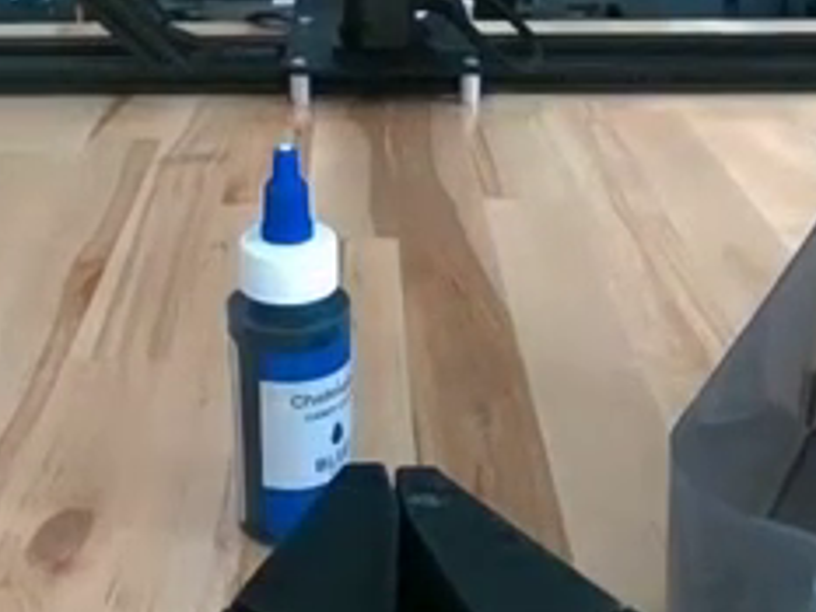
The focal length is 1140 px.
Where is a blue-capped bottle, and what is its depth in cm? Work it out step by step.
Position in the image: (285, 309)
Edge pixels: (233, 345), (349, 338)
Span in pixels = √((349 - 233)² + (345 - 338)²) = 116 px
True span ≈ 3.2 cm
Depth = focal length · true span / span in pixels = 1140 · 3.2 / 116 = 31.4 cm
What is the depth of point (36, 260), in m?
0.524
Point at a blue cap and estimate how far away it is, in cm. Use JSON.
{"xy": [285, 225], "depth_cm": 30.2}
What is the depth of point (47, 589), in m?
0.329
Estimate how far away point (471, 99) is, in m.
0.706
